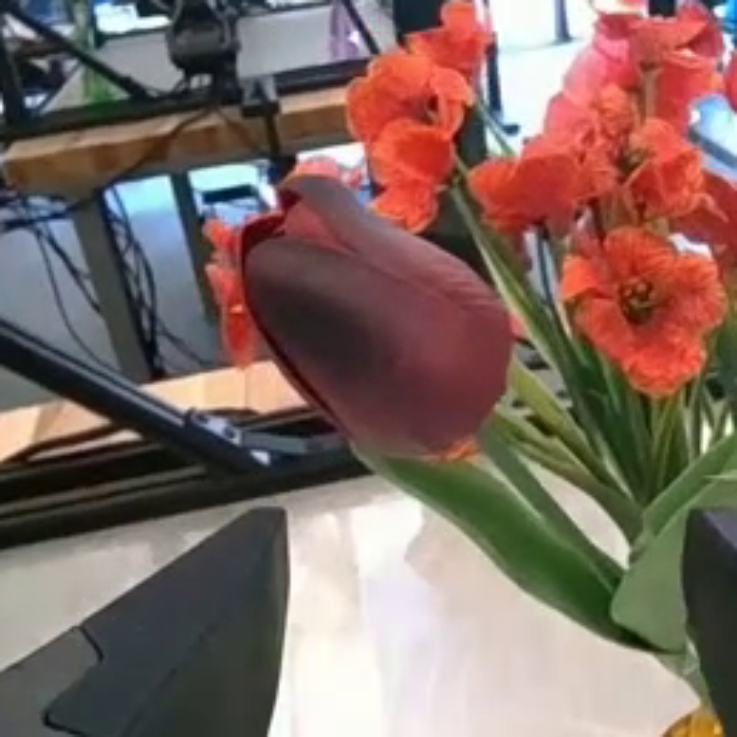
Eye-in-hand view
For a robot that picked up the bloom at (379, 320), which way would it carry it to reach the leaf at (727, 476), left or right in the frame?

right

Tell me whether the leaf needs to go down or up in the image to reach the bloom.

up

Is the 54 millimeters opening of the gripper wide enough for the bloom?

Yes

